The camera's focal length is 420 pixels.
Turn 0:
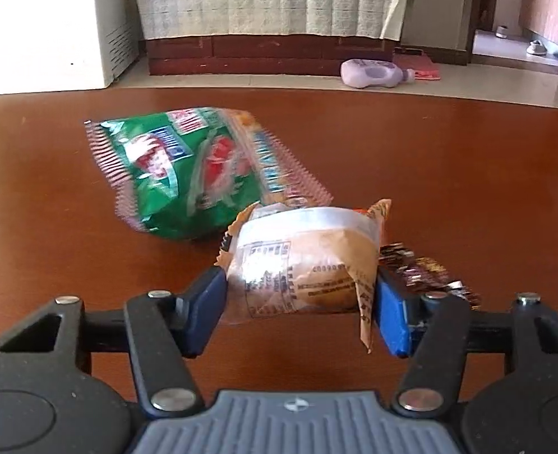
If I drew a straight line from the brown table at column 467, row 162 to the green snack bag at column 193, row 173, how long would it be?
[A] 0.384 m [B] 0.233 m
[B]

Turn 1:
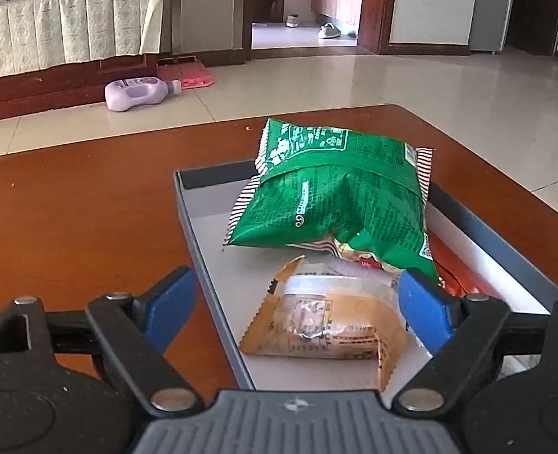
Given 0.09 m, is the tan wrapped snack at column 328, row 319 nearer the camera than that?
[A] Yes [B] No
[B]

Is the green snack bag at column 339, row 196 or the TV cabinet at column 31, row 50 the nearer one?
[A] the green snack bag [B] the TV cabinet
[A]

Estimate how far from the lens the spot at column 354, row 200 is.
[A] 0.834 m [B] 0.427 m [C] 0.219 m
[C]

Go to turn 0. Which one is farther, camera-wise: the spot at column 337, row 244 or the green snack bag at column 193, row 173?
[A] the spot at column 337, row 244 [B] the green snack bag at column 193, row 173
[B]

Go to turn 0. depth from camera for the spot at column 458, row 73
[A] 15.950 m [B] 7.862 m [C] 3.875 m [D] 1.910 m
[D]

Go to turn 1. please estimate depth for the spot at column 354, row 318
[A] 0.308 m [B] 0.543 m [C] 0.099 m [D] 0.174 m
[D]

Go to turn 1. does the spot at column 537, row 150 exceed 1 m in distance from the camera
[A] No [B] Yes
[B]

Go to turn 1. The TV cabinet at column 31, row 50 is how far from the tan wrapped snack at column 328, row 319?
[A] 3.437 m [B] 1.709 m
[B]

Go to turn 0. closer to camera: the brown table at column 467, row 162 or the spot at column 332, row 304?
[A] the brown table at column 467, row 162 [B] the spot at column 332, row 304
[B]

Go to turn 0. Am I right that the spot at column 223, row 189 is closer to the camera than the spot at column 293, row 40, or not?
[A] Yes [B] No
[A]

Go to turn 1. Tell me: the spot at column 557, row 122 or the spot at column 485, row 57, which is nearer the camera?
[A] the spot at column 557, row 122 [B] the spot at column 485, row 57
[A]

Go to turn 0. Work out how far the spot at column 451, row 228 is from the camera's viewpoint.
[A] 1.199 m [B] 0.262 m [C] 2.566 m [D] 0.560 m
[B]

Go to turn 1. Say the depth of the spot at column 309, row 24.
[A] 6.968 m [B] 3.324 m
[B]

